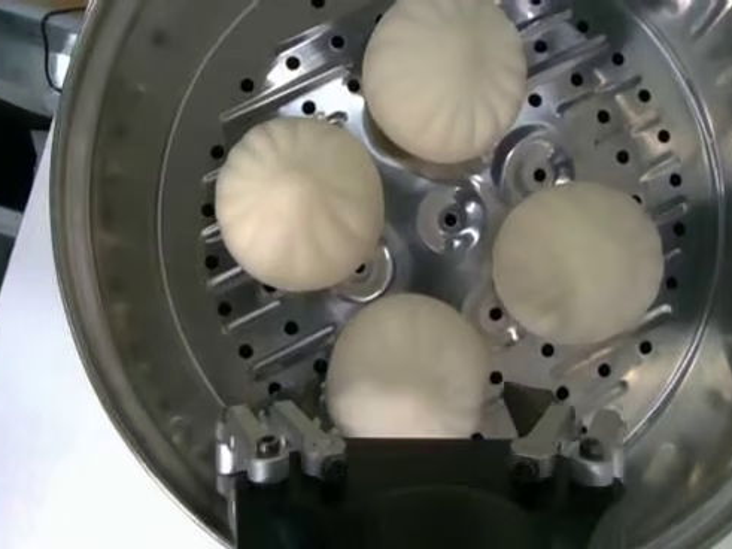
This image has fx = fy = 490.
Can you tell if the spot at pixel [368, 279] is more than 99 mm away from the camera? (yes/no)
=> yes
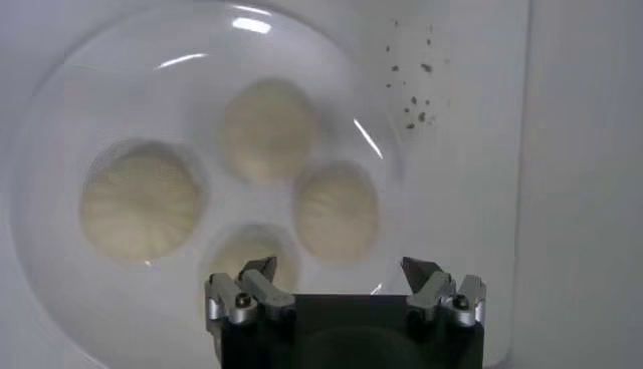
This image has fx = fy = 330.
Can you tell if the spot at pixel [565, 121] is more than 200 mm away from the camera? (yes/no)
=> yes
